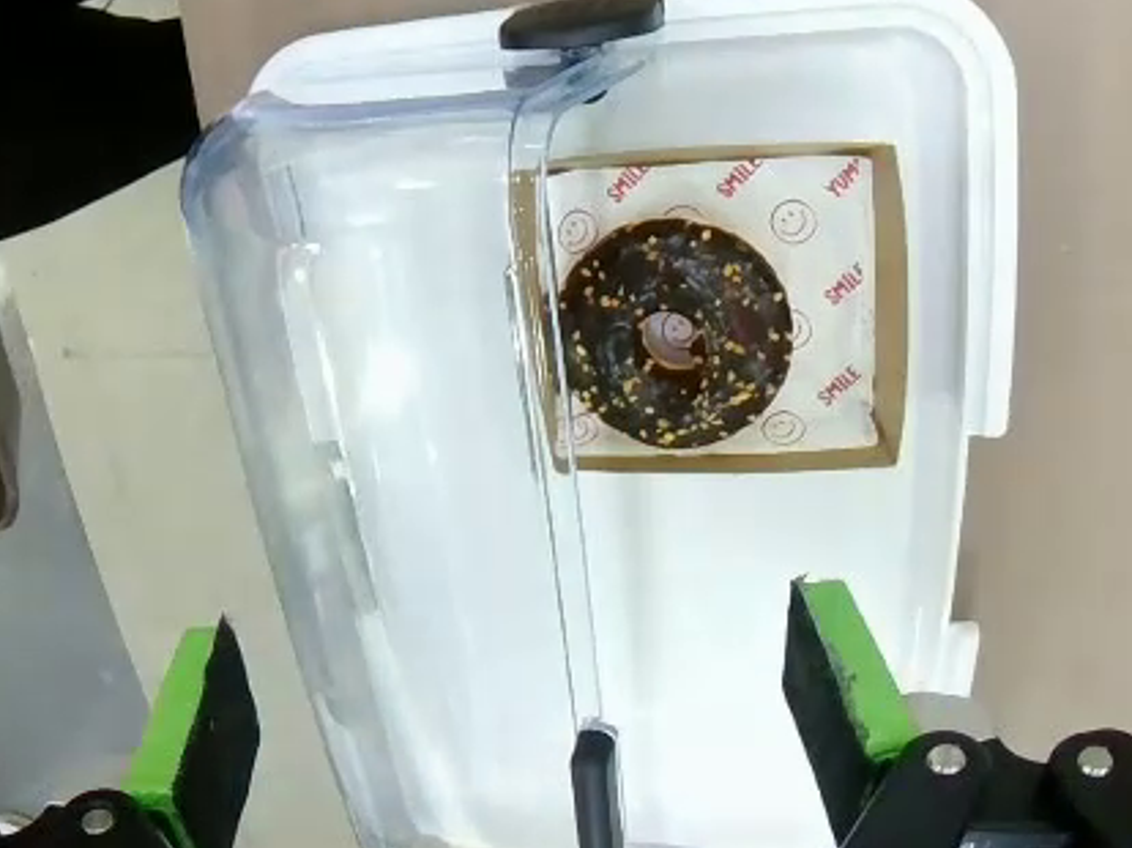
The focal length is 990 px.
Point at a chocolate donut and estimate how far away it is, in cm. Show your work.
Position in the image: (676, 392)
Endpoints: (561, 333), (788, 333)
Apparent size = 788 - 561 = 227 px
Real size ≈ 8.9 cm
Depth = focal length · real size / apparent size = 990 · 8.9 / 227 = 38.8 cm
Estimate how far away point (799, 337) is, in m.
0.391
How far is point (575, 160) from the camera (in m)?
0.389
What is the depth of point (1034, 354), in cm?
37.0
